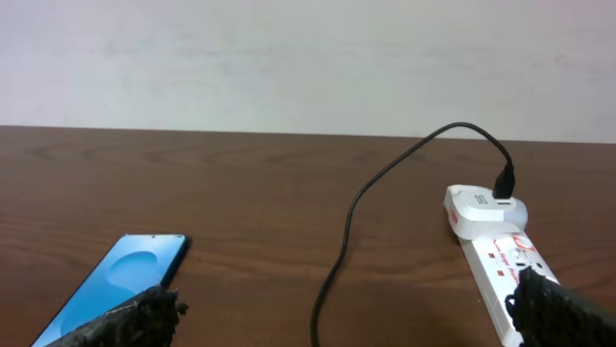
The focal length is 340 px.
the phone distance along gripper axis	8 in
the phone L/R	left
